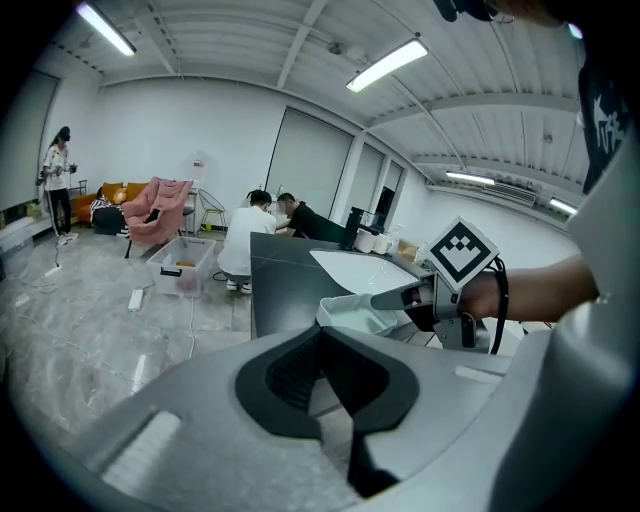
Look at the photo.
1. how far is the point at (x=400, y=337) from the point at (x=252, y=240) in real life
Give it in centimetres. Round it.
47 centimeters
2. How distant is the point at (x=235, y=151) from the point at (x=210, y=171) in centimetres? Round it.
54 centimeters
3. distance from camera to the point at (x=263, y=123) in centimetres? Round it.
207 centimeters
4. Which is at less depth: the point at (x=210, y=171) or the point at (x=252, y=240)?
the point at (x=252, y=240)
